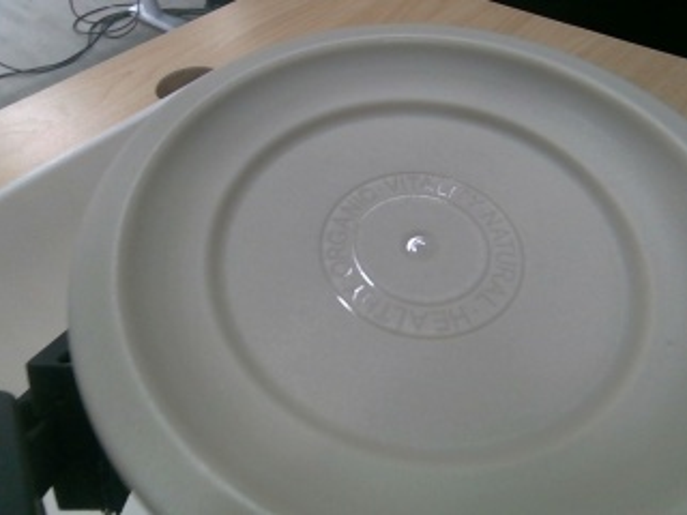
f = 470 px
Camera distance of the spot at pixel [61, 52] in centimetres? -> 164.6 centimetres
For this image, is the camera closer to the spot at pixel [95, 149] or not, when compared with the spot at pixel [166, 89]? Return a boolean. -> true
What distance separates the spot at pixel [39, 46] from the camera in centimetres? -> 168.7 centimetres
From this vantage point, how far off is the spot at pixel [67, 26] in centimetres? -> 176.5 centimetres
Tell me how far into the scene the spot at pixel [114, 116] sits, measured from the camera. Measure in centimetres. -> 32.1 centimetres
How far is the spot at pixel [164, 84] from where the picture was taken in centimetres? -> 34.4 centimetres
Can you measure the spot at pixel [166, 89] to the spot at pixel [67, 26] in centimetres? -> 185.2 centimetres
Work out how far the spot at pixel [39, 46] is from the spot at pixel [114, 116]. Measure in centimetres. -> 178.8 centimetres
